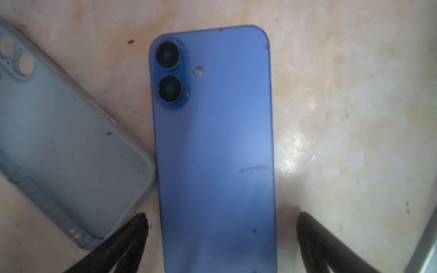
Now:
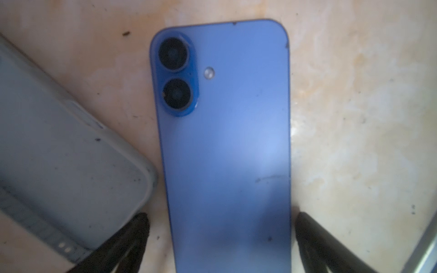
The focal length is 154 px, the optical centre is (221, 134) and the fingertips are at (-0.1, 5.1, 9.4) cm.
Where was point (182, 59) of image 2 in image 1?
[175, 59]
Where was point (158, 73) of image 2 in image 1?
[154, 71]
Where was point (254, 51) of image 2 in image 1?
[239, 52]
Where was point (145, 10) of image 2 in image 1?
[147, 22]
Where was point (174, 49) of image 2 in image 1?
[169, 51]
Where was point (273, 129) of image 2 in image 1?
[256, 122]
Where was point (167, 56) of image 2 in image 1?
[163, 57]
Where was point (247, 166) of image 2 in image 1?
[232, 157]
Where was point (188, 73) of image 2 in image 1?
[180, 71]
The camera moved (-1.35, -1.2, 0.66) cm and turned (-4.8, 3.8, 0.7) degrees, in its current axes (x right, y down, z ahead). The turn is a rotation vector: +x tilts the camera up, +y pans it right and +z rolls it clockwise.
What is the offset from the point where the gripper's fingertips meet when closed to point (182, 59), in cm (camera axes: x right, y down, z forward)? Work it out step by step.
Same point in image 1: (175, 59)
Lens distortion: small
Without the rotation = (175, 59) rotated by (4.8, -3.8, -0.7) degrees = (160, 41)
Parallax in x = 160 - 182 = -22 px
Pixels from centre = 160 - 221 = -61 px
Depth = (focal length * move right - pixels from centre * move ahead) / parallax = (154 * (-1.35) - (-61) * 0.66) / (-22) = (-207.9 - (-40.26)) / (-22) = -167.64 / (-22) = 7.6 cm
Right of the camera ≈ -1.9 cm
Down from the camera ≈ -3.5 cm
Offset = (right, down, depth) - fingertips = (-1.9, -3.5, 7.6) - (-0.1, 5.1, 9.4) = (-1.8, -8.6, -1.8) cm
Would the fingertips close on that exact spot? no
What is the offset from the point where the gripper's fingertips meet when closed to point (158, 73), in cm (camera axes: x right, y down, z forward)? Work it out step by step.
Same point in image 1: (154, 71)
Lens distortion: small
Without the rotation = (154, 71) rotated by (4.8, -3.8, -0.7) degrees = (138, 54)
Parallax in x = 138 - 158 = -20 px
Pixels from centre = 138 - 221 = -83 px
Depth = (focal length * move right - pixels from centre * move ahead) / parallax = (154 * (-1.35) - (-83) * 0.66) / (-20) = (-207.9 - (-54.78)) / (-20) = -153.12 / (-20) = 7.7 cm
Right of the camera = (x - centre x) * depth / focal length = (158 - 221) * 7.7 / 154 = -3.2 cm
Down from the camera = (y - centre y) * depth / focal length = (73 - 134) * 7.7 / 154 = -3.0 cm
Offset = (right, down, depth) - fingertips = (-3.2, -3.0, 7.7) - (-0.1, 5.1, 9.4) = (-3.1, -8.1, -1.7) cm
Would the fingertips close on that exact spot? no
